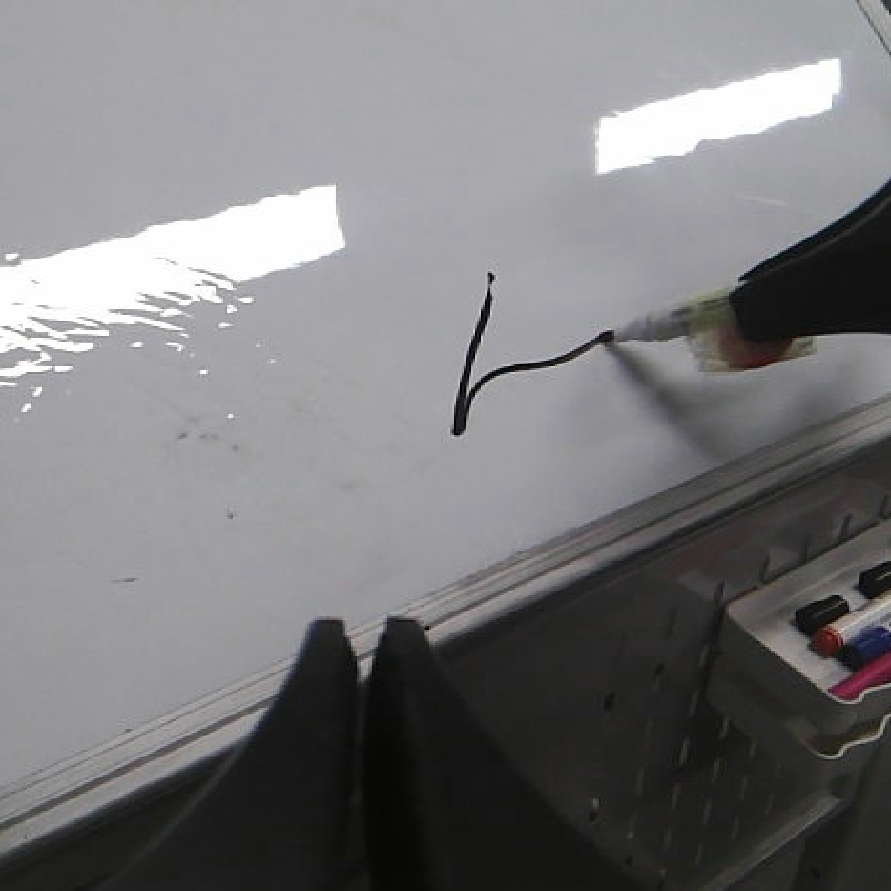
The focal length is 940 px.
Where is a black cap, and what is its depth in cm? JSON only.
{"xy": [823, 611], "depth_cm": 56.5}
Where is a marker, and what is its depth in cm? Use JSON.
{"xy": [872, 643], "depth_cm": 54.2}
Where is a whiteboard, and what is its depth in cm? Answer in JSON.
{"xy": [119, 277], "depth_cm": 34.3}
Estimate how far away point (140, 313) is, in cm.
34.1
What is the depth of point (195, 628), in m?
0.311
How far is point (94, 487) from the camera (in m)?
0.314
